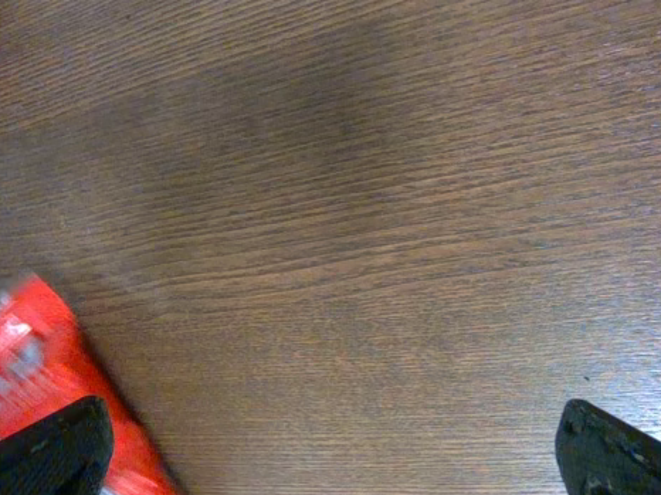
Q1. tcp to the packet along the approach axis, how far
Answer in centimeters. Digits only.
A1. 10.9

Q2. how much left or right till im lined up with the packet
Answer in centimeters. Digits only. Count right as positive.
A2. -15.0

